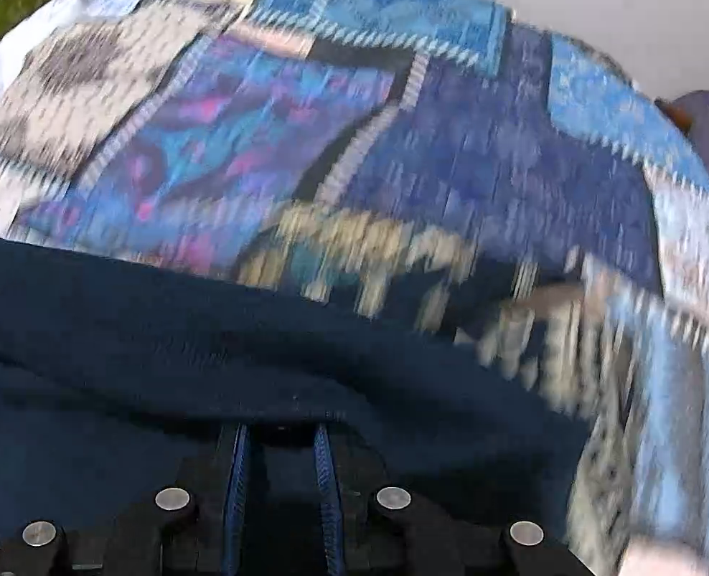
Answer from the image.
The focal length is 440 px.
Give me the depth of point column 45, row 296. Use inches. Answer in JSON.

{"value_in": 4.8}

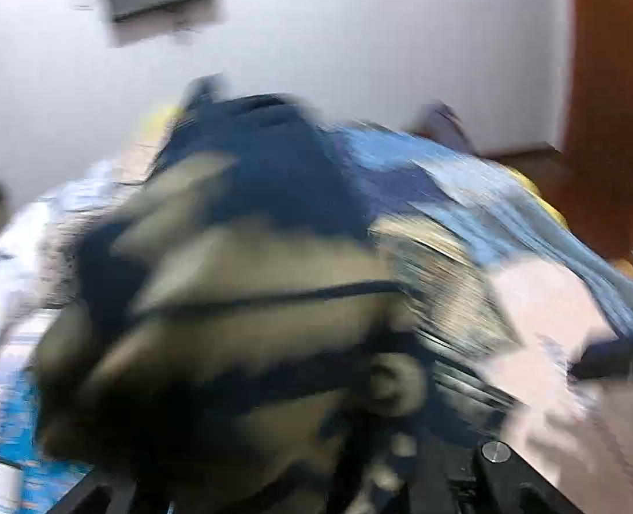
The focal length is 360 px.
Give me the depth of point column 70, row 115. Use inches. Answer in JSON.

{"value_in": 42.0}

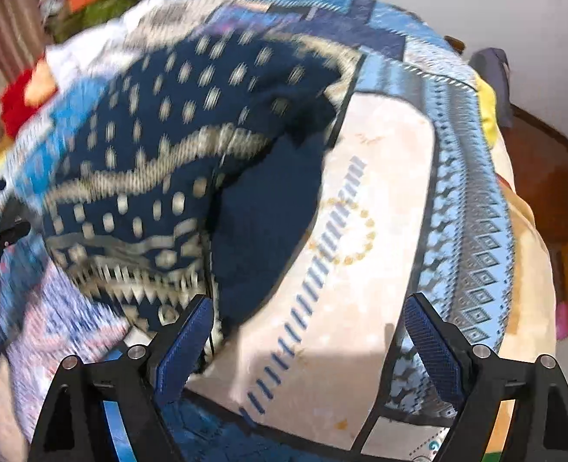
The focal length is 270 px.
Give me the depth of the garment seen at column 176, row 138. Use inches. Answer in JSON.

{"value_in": 6.6}

